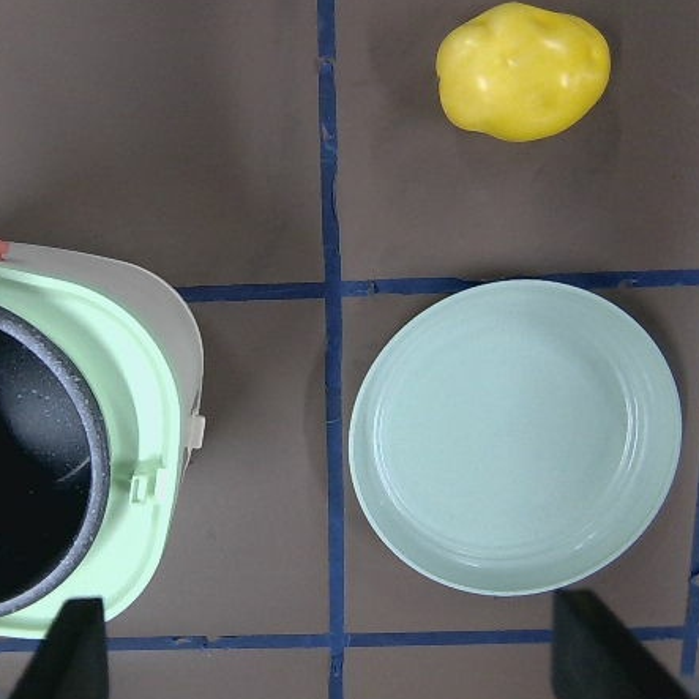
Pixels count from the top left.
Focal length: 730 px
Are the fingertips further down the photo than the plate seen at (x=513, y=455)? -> yes
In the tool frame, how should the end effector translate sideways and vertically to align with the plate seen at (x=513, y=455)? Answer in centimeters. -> right 14.1 cm and down 4.0 cm
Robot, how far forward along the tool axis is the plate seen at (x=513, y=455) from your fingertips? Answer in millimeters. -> 300 mm
